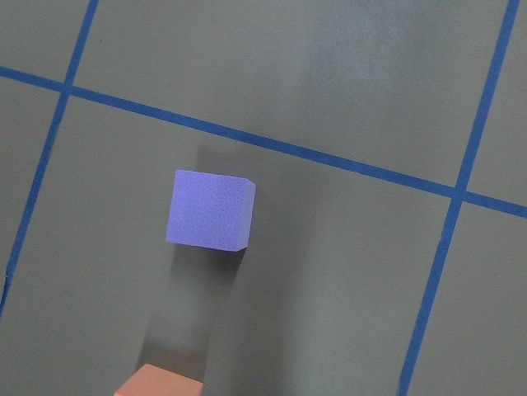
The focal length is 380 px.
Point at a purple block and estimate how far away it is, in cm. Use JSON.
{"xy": [211, 209], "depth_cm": 31.2}
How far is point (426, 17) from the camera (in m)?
0.361
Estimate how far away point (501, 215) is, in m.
0.347
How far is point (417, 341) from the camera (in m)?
0.350
